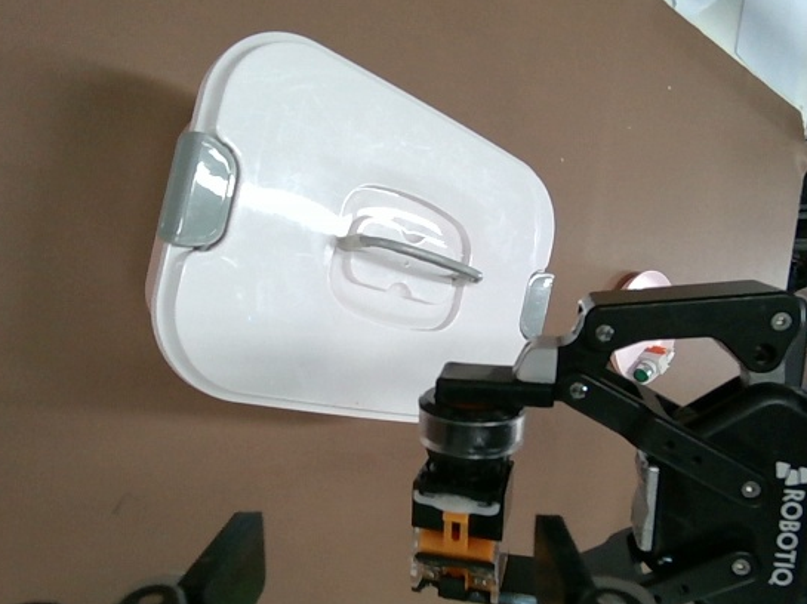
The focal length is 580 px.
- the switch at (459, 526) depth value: 20.9 cm
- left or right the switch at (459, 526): right
